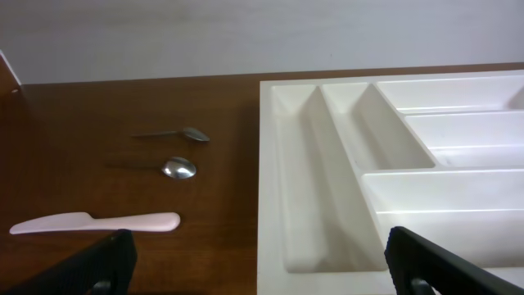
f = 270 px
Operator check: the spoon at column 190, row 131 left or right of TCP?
Left
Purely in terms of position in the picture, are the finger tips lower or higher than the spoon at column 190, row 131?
Lower
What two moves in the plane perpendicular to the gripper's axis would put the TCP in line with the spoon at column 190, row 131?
Left 10.8 cm; down 8.0 cm
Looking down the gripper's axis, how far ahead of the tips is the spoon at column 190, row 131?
29.6 cm
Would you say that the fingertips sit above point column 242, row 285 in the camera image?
Yes
